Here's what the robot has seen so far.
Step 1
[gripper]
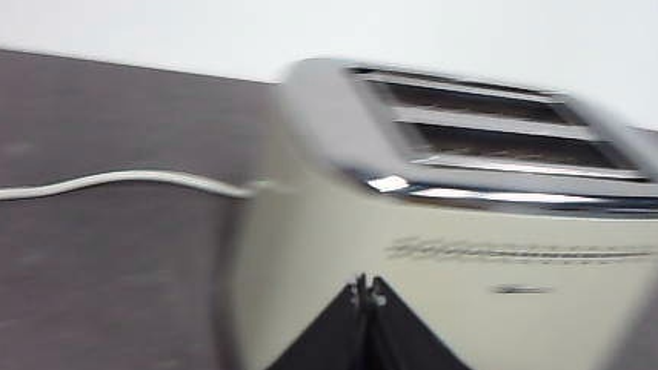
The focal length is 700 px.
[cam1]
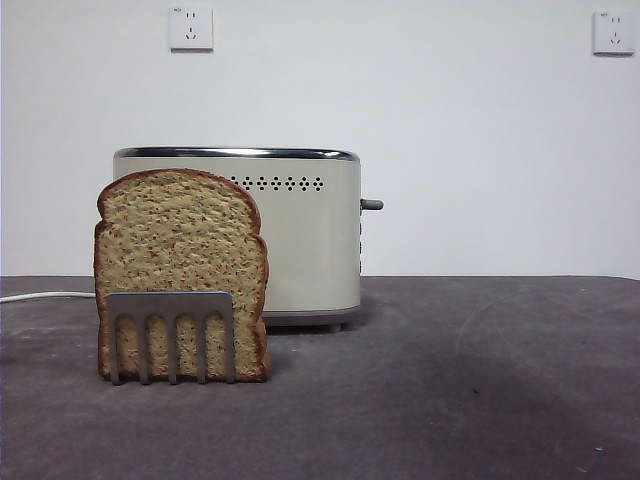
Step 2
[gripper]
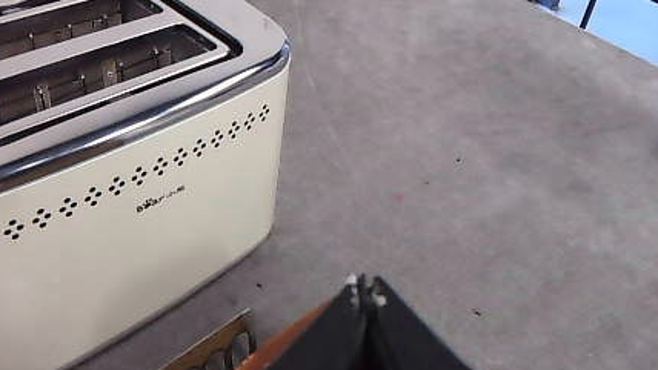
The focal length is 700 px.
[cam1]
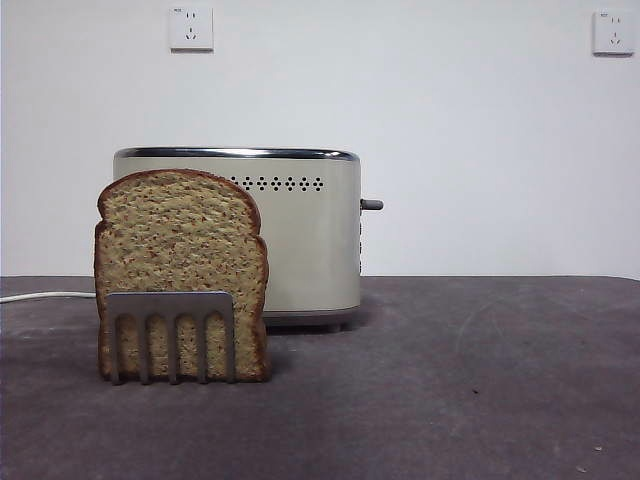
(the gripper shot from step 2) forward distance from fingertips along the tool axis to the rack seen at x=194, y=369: 9.3 inches
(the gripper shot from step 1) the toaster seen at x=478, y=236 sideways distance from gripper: Right by 2.1 inches
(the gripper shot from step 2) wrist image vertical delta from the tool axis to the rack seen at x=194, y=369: Down by 7.6 inches
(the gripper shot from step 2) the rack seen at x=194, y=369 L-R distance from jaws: Left by 4.1 inches
